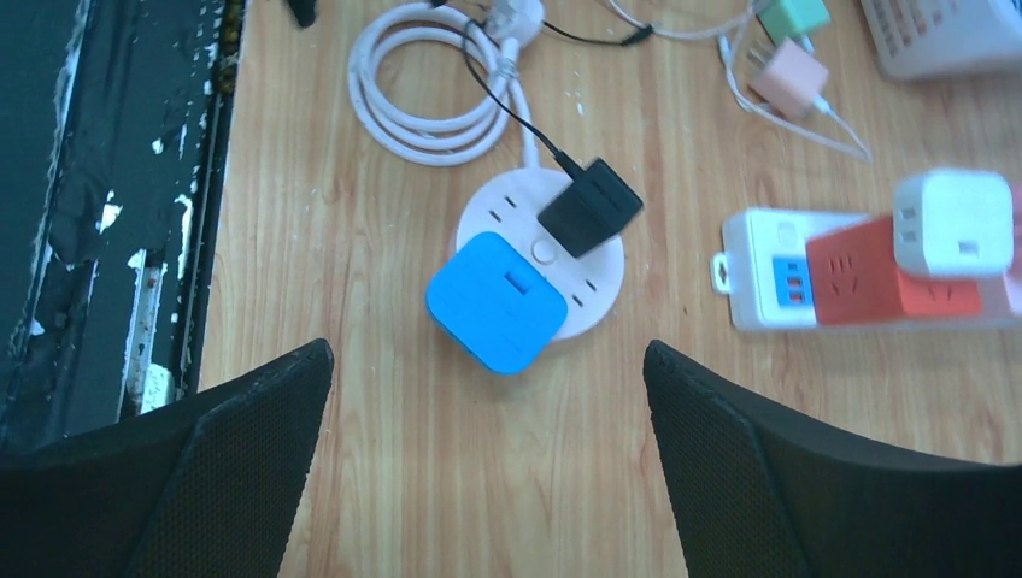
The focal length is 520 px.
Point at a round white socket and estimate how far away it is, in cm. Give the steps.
Pixel: (505, 205)
Edge pixels: (483, 187), (611, 305)
Size in pixels = √((611 - 483)² + (305 - 187)²) = 174 px
Physical size ≈ 9.9 cm
Depth = focal length · physical size / size in pixels = 520 · 9.9 / 174 = 29.6 cm
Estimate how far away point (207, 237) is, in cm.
27.4
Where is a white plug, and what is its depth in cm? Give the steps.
Pixel: (952, 201)
Edge pixels: (953, 169), (953, 277)
Size in pixels = 277 - 169 = 108 px
Physical size ≈ 5.8 cm
Depth = focal length · physical size / size in pixels = 520 · 5.8 / 108 = 27.9 cm
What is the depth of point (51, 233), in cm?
25.2
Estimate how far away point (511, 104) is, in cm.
33.6
